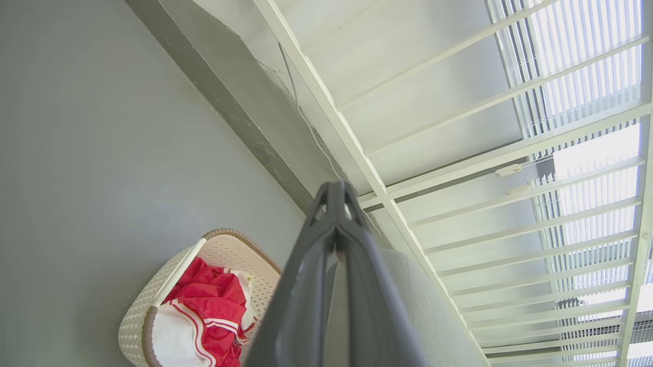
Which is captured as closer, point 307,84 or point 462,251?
point 307,84

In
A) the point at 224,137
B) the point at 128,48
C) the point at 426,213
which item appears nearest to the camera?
the point at 128,48

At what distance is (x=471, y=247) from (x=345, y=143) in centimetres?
81.7

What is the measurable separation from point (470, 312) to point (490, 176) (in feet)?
2.71

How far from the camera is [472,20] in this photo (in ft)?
2.56

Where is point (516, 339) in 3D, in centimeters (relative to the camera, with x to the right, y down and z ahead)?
(113.5, 97.6, 140.6)

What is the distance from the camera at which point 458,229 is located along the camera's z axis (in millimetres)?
1128

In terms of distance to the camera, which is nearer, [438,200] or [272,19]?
[272,19]

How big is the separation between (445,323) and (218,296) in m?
0.57

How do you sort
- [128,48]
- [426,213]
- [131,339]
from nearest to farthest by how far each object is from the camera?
[131,339] → [128,48] → [426,213]

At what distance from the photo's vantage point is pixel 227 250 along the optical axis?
0.47m

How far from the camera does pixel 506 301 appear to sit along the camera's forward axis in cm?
124.5

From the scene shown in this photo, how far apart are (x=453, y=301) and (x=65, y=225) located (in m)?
1.57

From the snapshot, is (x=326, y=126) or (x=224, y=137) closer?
(x=224, y=137)

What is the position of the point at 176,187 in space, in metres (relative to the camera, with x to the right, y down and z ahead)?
(-0.319, 0.027, 0.528)

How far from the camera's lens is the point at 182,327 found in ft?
1.23

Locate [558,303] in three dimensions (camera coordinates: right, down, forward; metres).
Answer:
(1.180, 0.651, 1.190)

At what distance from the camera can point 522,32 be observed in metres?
0.69

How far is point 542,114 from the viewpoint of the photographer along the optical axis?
79.4 cm

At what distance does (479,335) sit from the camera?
57.07 inches

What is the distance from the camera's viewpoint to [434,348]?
20.81 inches

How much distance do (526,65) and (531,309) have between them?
1.26 m

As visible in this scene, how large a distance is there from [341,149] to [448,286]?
0.92 meters
